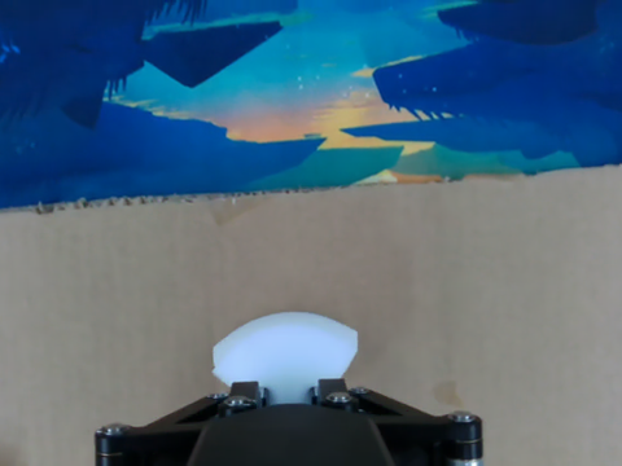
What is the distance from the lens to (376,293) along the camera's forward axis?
0.950 ft

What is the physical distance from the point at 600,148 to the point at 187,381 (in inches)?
9.20

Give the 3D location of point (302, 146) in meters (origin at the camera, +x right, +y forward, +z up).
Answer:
(-0.004, 0.289, 0.042)

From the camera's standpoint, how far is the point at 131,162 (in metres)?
0.286

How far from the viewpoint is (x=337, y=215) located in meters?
0.288

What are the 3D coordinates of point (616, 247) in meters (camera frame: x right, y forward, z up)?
(0.149, 0.293, -0.007)

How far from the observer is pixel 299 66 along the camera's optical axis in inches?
11.34

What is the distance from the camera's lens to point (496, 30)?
29.1 centimetres

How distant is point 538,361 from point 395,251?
0.089 meters

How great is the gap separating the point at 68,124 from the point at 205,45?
7.8 cm

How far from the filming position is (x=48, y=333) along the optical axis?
0.933 ft

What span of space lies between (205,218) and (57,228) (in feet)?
0.237

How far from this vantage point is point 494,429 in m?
0.293

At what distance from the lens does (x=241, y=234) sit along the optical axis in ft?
0.941

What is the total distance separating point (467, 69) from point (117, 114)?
0.173 m

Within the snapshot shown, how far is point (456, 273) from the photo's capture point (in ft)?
0.953

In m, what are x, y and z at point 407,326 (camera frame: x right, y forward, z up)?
(0.048, 0.290, -0.046)

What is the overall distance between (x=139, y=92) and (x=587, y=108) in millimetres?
220
